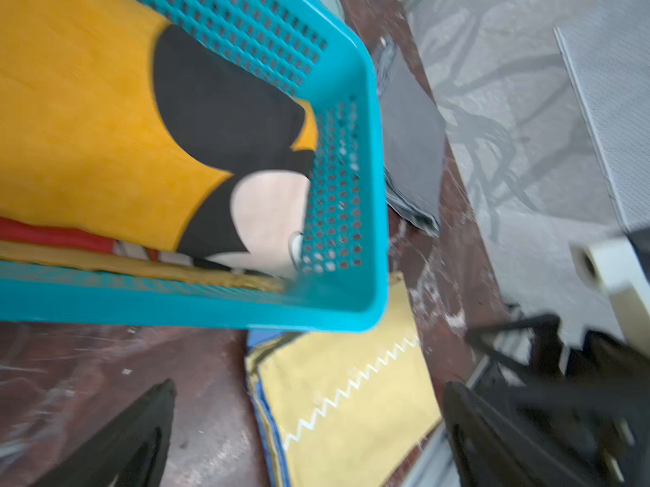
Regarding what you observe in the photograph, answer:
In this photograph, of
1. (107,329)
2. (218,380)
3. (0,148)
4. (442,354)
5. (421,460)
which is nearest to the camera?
(0,148)

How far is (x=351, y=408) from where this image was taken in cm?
29.0

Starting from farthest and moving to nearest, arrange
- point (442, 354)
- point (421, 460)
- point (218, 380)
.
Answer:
1. point (442, 354)
2. point (421, 460)
3. point (218, 380)

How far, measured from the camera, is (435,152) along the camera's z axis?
543 millimetres

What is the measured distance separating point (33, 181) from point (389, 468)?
1.322 ft

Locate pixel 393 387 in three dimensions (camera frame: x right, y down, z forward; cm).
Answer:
(8.2, 16.4, 34.0)

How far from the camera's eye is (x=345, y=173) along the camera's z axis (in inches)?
10.31

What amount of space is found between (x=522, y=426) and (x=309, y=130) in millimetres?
281

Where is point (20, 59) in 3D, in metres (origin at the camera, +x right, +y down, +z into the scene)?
(-0.175, -0.099, 0.143)

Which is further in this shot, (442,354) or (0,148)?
(442,354)

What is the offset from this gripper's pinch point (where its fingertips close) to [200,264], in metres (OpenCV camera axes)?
(-0.095, -0.034, 0.120)

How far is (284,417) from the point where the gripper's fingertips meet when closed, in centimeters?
16.7

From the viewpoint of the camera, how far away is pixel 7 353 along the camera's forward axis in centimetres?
14.8

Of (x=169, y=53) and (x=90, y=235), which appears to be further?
(x=169, y=53)

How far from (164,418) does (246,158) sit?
0.20m

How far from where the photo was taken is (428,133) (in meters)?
0.54

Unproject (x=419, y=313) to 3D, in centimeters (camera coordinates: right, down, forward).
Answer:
(14.2, 9.9, 42.5)

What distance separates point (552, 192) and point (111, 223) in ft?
2.45

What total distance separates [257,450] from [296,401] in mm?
48

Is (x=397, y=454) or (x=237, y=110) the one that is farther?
(x=397, y=454)

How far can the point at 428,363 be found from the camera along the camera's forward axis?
41.4 centimetres

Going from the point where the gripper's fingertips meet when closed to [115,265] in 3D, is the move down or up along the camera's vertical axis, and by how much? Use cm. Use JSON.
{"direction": "up", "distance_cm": 3.6}

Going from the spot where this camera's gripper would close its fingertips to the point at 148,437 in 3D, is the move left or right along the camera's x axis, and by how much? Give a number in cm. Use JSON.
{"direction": "left", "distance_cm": 4.7}

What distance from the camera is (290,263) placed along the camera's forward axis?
0.25m

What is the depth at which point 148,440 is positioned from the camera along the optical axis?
80 mm

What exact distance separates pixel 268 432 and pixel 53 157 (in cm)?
24.1

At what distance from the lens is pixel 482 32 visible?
61.1 cm
